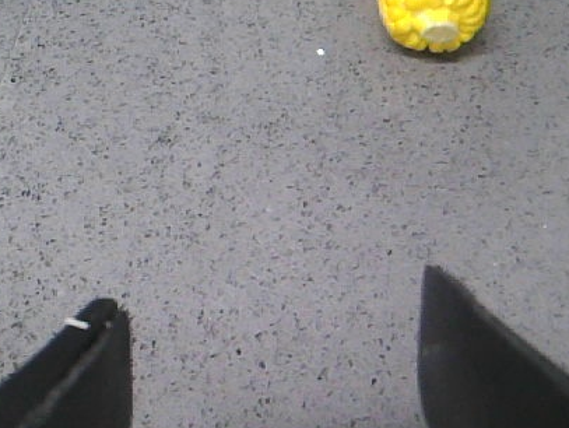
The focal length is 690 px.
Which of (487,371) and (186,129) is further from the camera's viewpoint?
(186,129)

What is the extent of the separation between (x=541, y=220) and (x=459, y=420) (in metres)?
0.218

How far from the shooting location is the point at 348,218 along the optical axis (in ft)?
0.977

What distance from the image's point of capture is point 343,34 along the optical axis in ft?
1.152

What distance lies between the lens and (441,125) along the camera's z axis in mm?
324

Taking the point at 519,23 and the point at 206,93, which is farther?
the point at 519,23

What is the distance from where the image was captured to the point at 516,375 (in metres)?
0.087

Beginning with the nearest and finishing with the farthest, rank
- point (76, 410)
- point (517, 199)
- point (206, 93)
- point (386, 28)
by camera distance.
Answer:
point (76, 410) < point (517, 199) < point (206, 93) < point (386, 28)

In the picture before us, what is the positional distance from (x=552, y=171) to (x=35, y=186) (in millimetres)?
230

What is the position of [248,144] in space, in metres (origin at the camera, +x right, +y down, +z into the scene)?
(-0.017, -0.032, 0.315)

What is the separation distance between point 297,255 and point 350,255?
0.022 meters

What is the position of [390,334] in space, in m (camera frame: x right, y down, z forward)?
(0.041, 0.047, 0.274)

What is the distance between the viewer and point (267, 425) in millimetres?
256

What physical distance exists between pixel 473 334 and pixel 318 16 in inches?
11.28

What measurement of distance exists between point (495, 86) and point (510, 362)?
0.887ft

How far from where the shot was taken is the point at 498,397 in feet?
0.286

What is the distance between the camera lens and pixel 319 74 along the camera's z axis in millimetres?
337

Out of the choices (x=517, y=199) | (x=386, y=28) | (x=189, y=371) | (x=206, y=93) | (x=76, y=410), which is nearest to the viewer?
(x=76, y=410)

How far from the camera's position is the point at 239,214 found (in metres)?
0.297

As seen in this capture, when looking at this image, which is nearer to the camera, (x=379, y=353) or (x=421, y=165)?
(x=379, y=353)

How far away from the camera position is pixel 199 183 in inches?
11.96

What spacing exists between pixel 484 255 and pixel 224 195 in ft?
0.369

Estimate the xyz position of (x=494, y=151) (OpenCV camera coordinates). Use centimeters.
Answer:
(9.6, -2.9, 31.7)
